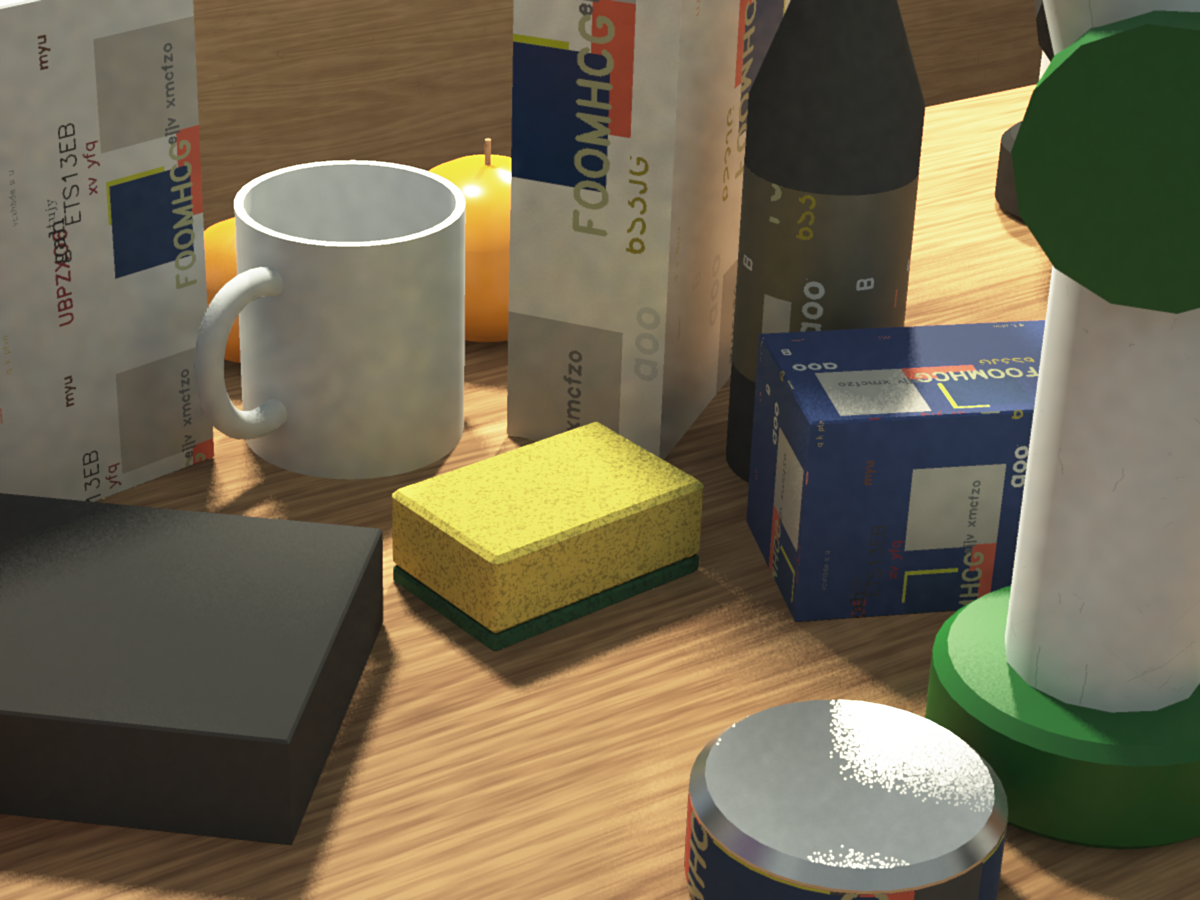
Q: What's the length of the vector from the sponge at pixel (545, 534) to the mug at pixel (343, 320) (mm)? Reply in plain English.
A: My estimate is 123 millimeters.
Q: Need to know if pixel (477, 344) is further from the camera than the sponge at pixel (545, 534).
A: Yes.
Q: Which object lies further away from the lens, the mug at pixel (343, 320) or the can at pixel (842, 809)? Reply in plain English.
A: My answer is the mug.
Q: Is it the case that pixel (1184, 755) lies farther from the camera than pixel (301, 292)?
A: No.
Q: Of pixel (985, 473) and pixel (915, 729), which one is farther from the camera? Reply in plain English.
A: My answer is pixel (985, 473).
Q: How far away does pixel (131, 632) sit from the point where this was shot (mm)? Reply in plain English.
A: Looks like 696 millimeters.
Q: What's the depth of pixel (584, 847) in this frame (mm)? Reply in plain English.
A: I'd estimate 671 millimeters.
